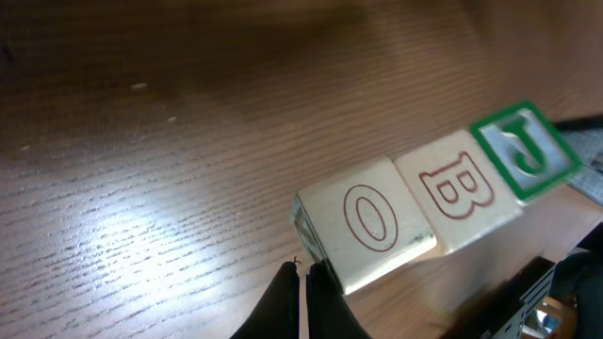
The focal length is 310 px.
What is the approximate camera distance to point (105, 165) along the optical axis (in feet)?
0.405

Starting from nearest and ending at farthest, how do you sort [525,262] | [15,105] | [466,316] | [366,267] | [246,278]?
[366,267] → [15,105] → [246,278] → [466,316] → [525,262]

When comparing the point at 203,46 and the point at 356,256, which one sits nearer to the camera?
the point at 356,256

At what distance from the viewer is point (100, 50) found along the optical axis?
0.112 meters

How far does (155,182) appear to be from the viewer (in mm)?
135

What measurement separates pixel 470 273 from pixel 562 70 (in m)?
0.241

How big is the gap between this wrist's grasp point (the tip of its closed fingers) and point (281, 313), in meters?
0.033

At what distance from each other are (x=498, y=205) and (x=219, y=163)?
116 mm

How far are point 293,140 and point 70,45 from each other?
4.03 inches

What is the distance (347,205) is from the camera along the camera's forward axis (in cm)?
8.5

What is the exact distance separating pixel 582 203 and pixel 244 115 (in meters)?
0.606

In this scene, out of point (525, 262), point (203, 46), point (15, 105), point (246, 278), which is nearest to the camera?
point (15, 105)

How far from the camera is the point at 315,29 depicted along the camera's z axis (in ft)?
0.516

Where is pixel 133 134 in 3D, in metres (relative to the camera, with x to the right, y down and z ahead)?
(-0.071, -0.015, 0.126)

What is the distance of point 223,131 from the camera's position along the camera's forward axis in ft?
0.479

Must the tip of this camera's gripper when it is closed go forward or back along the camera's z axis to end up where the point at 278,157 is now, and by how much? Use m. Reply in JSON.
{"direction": "forward", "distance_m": 0.071}

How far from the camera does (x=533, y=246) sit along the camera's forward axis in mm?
428

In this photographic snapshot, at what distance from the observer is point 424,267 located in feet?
0.919

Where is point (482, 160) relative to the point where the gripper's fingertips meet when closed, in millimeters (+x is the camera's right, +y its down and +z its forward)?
(57, -37, 0)

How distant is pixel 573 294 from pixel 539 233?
1330mm

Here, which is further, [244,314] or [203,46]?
[244,314]

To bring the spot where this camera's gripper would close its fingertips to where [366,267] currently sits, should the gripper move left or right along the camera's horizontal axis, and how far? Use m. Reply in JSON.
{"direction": "right", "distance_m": 0.017}

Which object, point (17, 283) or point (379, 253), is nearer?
point (379, 253)

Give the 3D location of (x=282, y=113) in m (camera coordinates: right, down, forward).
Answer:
(-0.011, -0.030, 0.160)

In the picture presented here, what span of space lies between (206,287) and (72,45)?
0.410 ft

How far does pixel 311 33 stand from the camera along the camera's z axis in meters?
0.157

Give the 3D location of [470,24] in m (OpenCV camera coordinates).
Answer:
(0.123, -0.107, 0.224)
